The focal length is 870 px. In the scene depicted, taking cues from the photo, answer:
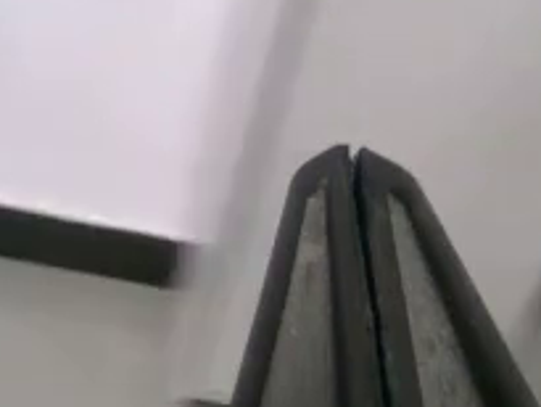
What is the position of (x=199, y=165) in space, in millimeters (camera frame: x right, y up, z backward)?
(-70, 38, -834)

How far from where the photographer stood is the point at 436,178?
1.832 ft

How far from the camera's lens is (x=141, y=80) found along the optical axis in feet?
2.599

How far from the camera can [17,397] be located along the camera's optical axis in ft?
2.601

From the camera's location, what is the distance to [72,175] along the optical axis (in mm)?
853

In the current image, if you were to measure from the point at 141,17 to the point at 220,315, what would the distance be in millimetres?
288

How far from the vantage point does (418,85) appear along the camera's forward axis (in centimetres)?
51.8

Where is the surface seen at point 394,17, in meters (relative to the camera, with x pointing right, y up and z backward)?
(0.070, 0.106, -0.489)

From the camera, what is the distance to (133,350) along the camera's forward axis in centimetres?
85.4

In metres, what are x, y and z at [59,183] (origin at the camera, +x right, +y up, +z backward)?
(-0.212, 0.020, -0.857)

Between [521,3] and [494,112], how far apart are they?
0.072 m

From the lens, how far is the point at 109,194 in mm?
867

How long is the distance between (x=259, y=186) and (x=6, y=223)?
1.326 feet

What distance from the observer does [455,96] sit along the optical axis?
0.523m

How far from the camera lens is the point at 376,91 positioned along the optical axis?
520 millimetres

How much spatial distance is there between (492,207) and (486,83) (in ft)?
0.320
